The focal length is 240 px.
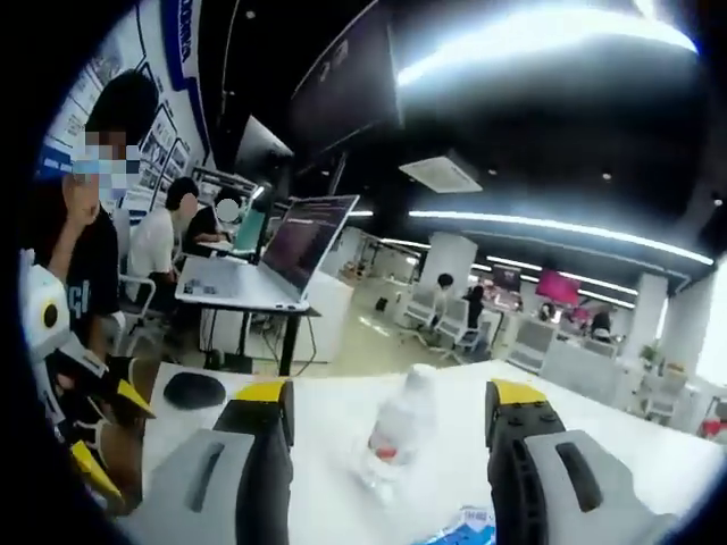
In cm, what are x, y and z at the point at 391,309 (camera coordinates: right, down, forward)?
(7.2, 68.9, 502.5)

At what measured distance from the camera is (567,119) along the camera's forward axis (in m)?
1.355

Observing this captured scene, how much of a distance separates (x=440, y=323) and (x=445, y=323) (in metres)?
0.097

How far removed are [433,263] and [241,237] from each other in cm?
454.0

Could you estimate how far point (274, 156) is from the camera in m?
1.209

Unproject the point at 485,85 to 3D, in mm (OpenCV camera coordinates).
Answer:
(839, -1642, 1464)

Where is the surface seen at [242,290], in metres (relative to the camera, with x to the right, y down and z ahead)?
(-0.284, 0.027, 0.410)

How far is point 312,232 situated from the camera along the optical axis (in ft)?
1.726

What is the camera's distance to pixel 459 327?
2.930m

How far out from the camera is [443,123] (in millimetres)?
2240

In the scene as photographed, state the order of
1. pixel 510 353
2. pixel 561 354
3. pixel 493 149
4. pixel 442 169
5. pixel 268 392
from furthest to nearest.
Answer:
pixel 442 169 > pixel 493 149 > pixel 510 353 > pixel 561 354 > pixel 268 392

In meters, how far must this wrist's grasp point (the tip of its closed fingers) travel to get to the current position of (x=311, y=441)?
0.254

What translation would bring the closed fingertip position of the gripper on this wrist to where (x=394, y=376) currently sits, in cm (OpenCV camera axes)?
(0.6, 20.0, 45.2)

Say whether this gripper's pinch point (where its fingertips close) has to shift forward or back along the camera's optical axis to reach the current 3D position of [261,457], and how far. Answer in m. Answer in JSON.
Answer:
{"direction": "back", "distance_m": 0.079}

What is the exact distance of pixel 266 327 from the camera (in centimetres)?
210.1

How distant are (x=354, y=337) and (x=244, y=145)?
8.597ft

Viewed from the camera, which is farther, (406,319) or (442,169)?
(406,319)

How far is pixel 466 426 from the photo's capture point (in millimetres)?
404

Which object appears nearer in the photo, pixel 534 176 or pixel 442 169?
pixel 534 176

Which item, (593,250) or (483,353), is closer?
(483,353)

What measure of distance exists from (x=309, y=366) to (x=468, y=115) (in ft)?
9.395

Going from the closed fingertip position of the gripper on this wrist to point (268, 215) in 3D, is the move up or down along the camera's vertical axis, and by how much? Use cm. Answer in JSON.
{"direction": "up", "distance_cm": 39.5}

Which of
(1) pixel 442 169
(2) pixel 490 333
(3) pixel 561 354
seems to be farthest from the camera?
(2) pixel 490 333

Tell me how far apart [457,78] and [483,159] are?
1.347m

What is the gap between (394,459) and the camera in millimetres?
196

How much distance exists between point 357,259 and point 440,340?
9.293ft

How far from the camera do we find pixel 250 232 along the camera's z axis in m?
1.136
